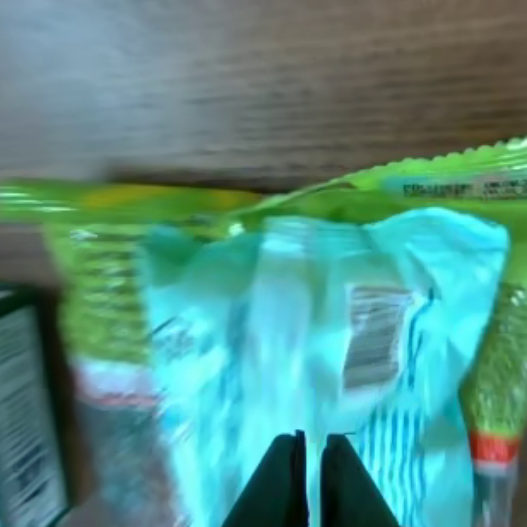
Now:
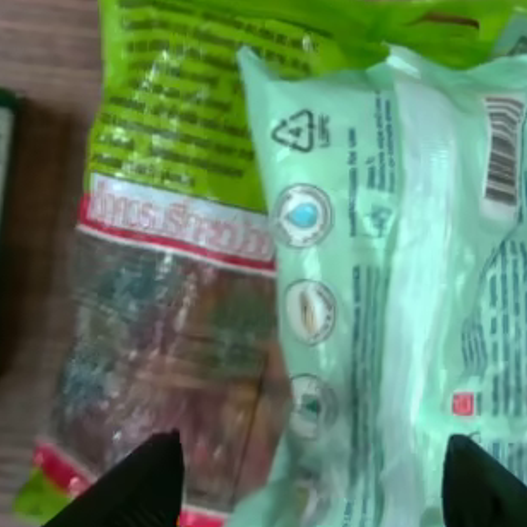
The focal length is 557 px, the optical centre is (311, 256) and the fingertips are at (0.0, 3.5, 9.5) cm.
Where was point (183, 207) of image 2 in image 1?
[145, 376]
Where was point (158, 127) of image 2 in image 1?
[112, 319]
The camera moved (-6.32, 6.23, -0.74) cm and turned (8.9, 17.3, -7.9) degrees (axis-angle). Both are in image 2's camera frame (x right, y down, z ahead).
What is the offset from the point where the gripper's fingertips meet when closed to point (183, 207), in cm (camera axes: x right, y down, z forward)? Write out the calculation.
Match in image 1: (145, 376)
Lens distortion: small
Corrected for the turn = (145, 376) rotated by (-8.9, -17.3, 7.9) degrees = (-104, 456)
Shift in x = -104 - 183 = -287 px
Pixels from centre = -104 - 311 = -415 px
Depth = (focal length · move right - pixels from centre · move ahead) / shift = (557 · (-6.32) - (-415) · (-0.74)) / (-287) = (-3520.24 - 307.1) / (-287) = -3827.34 / (-287) = 13.3 cm
Right of the camera = (x - centre x) · depth / focal length = (183 - 311) · 13.3 / 557 = -3.1 cm
Down from the camera = (y - centre y) · depth / focal length = (207 - 256) · 13.3 / 557 = -1.2 cm
Offset = (right, down, depth) - fingertips = (-3.1, -1.2, 13.3) - (0.0, 3.5, 9.5) = (-3.1, -4.7, 3.8) cm
Between the fingers? no
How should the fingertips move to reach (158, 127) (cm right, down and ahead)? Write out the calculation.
Match in image 1: (112, 319)
Lens distortion: small
Corrected for the turn = (112, 319) rotated by (-8.9, -17.3, 7.9) degrees = (-134, 382)
Shift in x = -134 - 158 = -292 px
Pixels from centre = -134 - 311 = -445 px
Depth = (focal length · move right - pixels from centre · move ahead) / shift = (557 · (-6.32) - (-445) · (-0.74)) / (-292) = (-3520.24 - 329.3) / (-292) = -3849.54 / (-292) = 13.2 cm
Right of the camera = (x - centre x) · depth / focal length = (158 - 311) · 13.2 / 557 = -3.6 cm
Down from the camera = (y - centre y) · depth / focal length = (127 - 256) · 13.2 / 557 = -3.1 cm
Offset = (right, down, depth) - fingertips = (-3.6, -3.1, 13.2) - (0.0, 3.5, 9.5) = (-3.6, -6.6, 3.7) cm
Between the fingers? no
